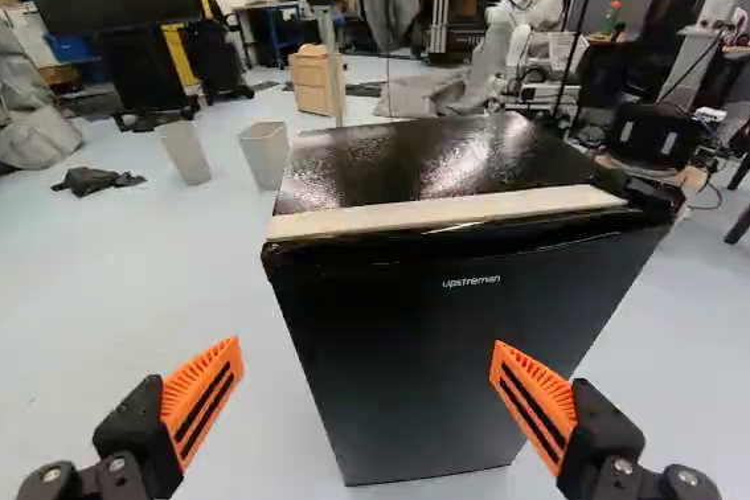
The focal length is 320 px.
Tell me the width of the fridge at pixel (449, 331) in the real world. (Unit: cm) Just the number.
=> 45
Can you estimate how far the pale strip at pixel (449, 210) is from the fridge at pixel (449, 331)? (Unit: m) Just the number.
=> 0.17
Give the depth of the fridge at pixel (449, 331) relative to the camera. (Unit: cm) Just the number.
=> 44
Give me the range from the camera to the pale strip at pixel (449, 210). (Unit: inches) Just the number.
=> 15
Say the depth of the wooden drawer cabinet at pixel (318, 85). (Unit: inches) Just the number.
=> 122
